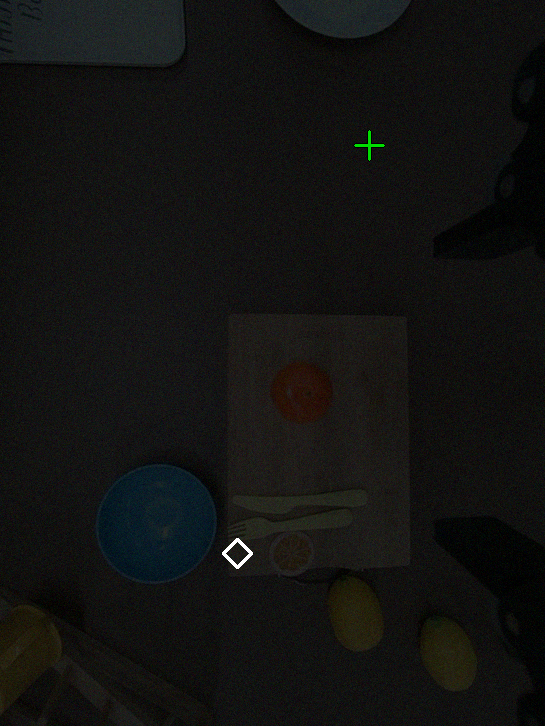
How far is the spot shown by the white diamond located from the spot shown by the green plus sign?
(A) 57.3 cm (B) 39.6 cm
A
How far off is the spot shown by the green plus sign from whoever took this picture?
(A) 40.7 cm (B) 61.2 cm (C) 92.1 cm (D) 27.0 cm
B
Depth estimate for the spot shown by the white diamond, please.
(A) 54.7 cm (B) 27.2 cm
A
